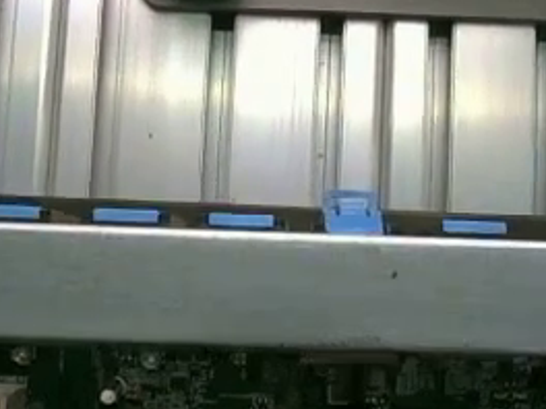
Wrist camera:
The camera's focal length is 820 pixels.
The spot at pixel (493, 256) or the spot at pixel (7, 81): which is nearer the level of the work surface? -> The spot at pixel (7, 81) is lower.
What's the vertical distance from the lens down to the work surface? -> It's 28.7cm up.
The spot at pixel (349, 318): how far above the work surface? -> Its height is 16.7cm.
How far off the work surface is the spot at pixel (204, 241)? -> Its height is 16.7cm.
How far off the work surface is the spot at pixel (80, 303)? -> Its height is 16.6cm.
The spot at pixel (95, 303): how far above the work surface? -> Its height is 16.6cm.
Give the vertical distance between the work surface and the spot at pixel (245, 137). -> Its height is 0.0cm.
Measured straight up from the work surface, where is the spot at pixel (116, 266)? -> Its height is 16.6cm.
